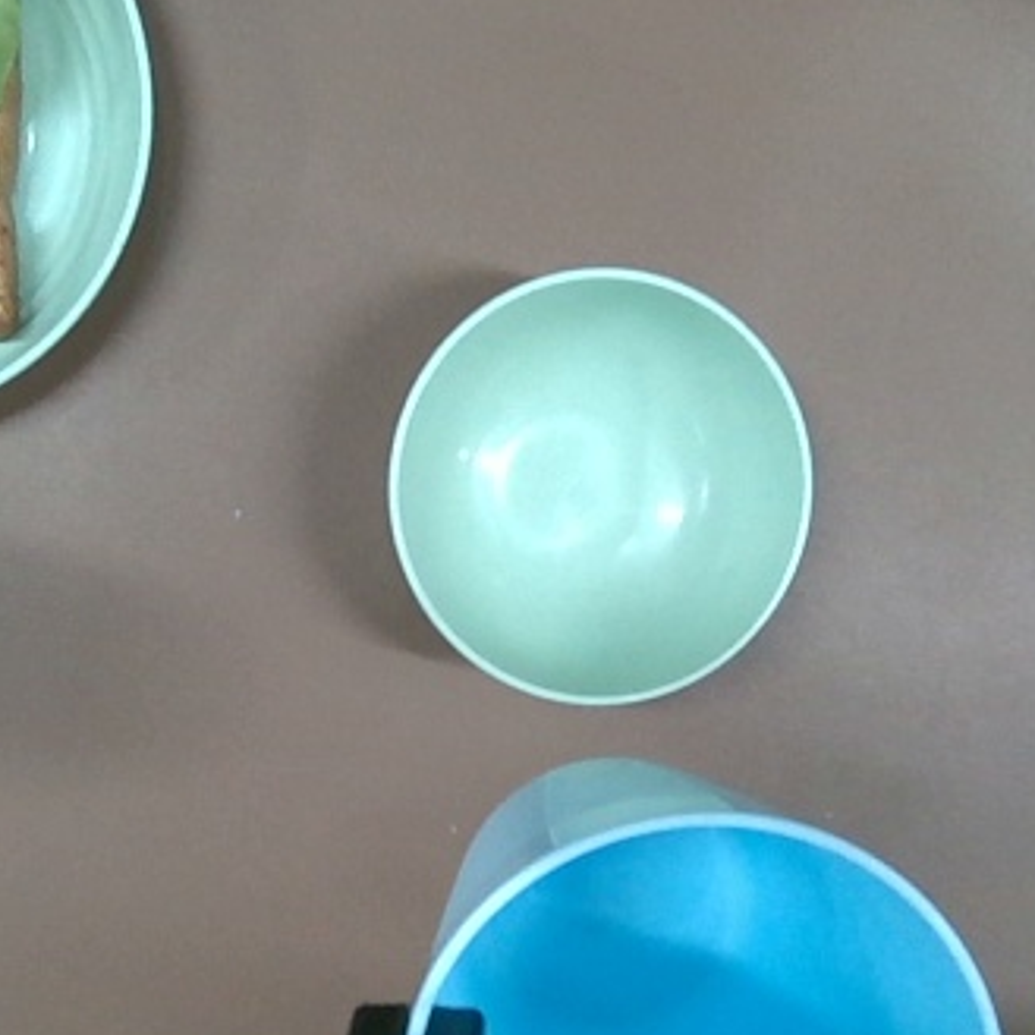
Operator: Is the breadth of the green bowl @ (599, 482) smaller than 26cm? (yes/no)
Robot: Yes.
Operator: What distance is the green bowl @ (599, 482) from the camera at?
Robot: I'd estimate 42.3cm.
